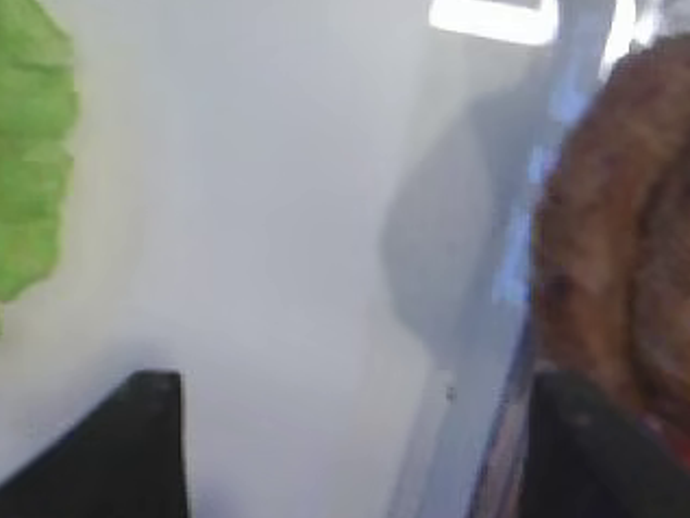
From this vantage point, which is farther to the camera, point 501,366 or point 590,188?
point 501,366

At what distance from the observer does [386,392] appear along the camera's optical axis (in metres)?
0.288

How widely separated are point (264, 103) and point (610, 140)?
10.3 centimetres

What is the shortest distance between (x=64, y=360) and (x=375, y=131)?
10.3 centimetres

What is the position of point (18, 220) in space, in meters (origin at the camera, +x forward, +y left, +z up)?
(0.263, 0.080, 0.009)

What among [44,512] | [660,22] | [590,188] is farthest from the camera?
[660,22]

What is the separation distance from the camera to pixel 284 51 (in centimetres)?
28.2

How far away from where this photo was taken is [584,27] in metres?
0.280

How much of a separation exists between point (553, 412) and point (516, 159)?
18.5cm

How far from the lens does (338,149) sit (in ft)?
0.931

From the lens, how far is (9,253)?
263mm

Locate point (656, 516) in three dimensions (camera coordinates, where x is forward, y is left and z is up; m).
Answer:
(0.085, -0.025, -0.020)

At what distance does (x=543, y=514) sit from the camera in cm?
11.0

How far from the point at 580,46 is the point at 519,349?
0.271 ft

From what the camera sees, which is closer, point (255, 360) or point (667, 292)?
point (667, 292)

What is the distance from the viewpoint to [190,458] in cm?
28.8

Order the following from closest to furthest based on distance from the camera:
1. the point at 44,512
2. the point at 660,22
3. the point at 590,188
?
the point at 44,512 < the point at 590,188 < the point at 660,22

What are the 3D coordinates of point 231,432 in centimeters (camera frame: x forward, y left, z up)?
(28.8, 3.0, -4.7)

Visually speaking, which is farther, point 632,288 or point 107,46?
point 107,46

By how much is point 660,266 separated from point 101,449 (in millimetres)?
153

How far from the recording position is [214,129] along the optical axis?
0.283 meters

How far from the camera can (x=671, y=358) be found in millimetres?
226

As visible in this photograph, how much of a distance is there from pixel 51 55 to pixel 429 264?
0.363ft
